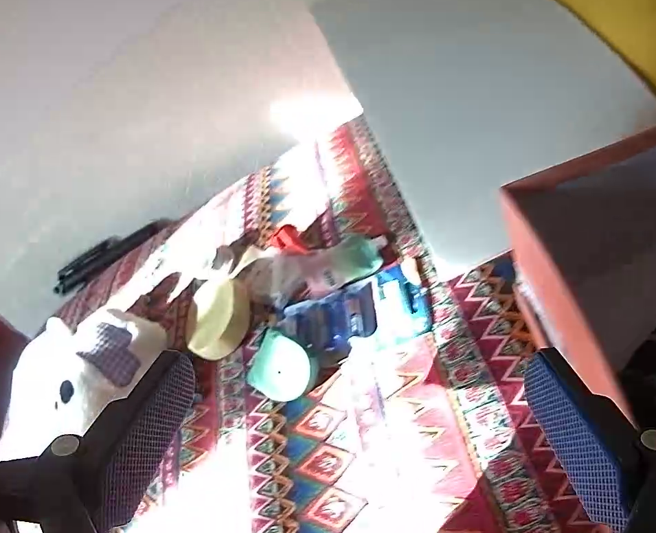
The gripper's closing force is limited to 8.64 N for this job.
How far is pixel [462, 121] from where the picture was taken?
Approx. 39.8 centimetres
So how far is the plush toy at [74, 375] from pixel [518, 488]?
Approx. 42.9 centimetres
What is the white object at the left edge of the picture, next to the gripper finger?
It is a stuffed animal with a dark eye and a patterned patch.
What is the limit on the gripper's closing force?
The closing force is limited to 8.64 N.
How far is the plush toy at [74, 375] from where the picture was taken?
Approx. 39.1 centimetres
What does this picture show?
A gripper reaches over a sunlit, patterned cloth with a small pile of assorted items, with a white stuffed animal and an open box nearby.
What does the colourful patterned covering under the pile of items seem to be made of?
Woven fabric
